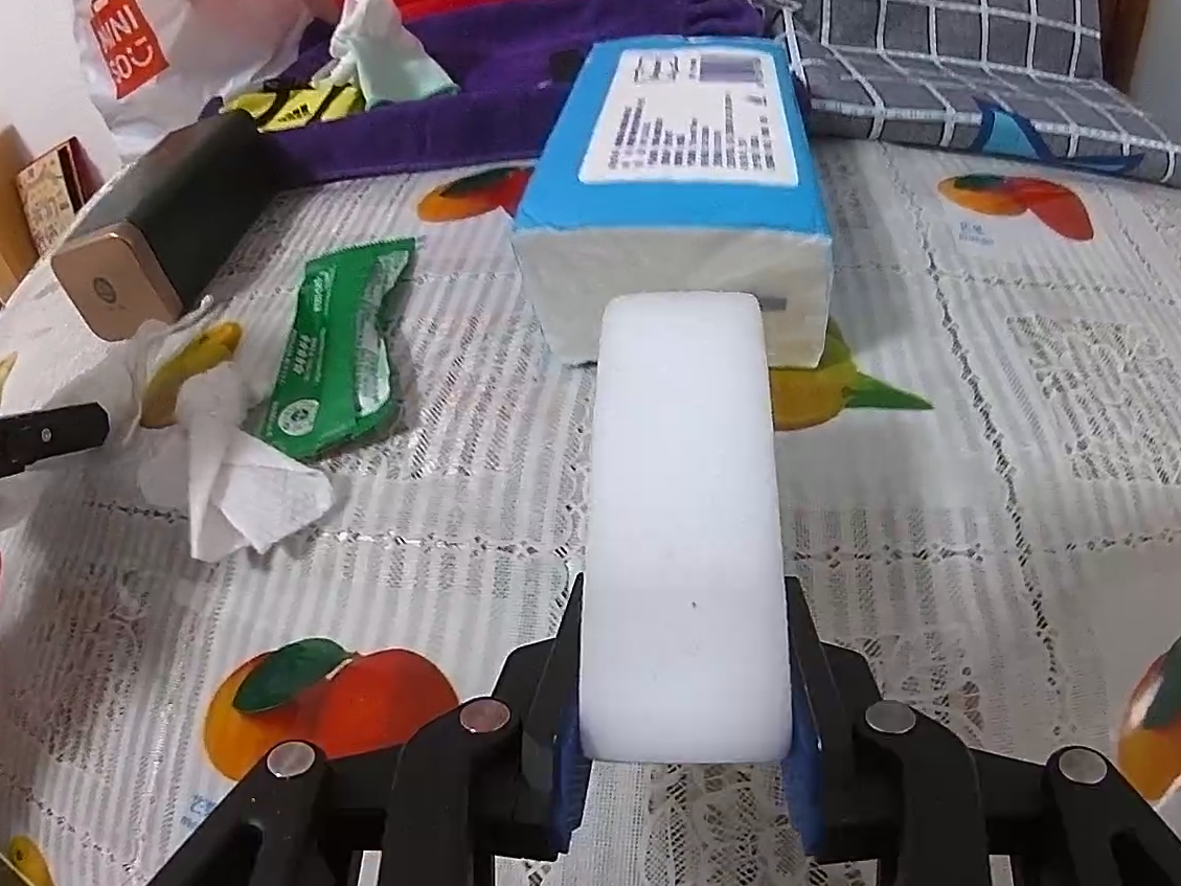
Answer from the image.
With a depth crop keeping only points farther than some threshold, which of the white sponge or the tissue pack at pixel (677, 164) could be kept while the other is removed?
The tissue pack.
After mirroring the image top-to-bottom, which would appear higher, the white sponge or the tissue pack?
The white sponge.
